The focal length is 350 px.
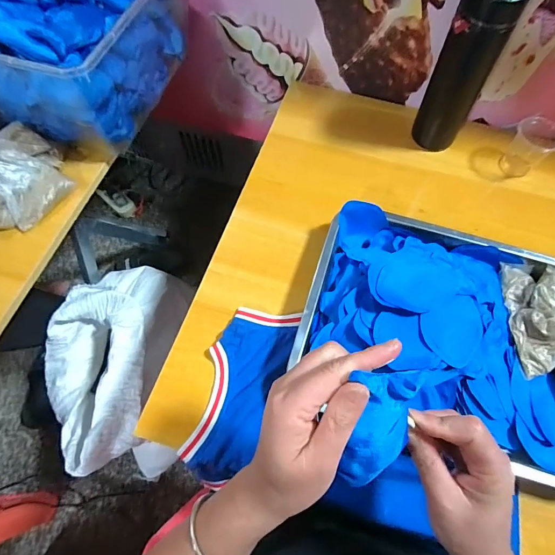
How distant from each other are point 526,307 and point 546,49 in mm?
397

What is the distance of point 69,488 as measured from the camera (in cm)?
84.2

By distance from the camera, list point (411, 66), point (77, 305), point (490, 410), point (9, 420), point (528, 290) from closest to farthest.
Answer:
point (490, 410), point (528, 290), point (411, 66), point (77, 305), point (9, 420)

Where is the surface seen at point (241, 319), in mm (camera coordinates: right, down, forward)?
(-42, 54, 438)

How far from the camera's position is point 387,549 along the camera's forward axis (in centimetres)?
37.7

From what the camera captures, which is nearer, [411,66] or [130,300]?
[411,66]

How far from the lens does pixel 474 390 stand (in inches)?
14.44

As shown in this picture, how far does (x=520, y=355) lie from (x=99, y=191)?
123.6 centimetres

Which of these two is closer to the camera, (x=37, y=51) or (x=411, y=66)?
(x=37, y=51)

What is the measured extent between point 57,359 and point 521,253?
80.8 centimetres

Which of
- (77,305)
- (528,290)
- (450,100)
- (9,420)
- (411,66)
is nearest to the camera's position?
(528,290)

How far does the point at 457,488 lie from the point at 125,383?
52.7cm

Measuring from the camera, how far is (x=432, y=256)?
421mm

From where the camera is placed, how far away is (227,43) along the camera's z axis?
669 mm

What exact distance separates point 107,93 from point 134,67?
66mm

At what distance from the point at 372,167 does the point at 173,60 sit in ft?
1.216

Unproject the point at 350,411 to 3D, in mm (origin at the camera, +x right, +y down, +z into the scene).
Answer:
(42, 76, 192)

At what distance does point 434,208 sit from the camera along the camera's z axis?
21.47 inches

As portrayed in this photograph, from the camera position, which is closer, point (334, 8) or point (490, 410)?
point (490, 410)

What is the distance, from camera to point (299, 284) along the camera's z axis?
46.5cm

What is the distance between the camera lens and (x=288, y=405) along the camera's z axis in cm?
20.1

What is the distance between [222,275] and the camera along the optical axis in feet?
1.552

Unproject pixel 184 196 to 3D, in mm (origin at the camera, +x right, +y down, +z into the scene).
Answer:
(-308, -271, 1233)
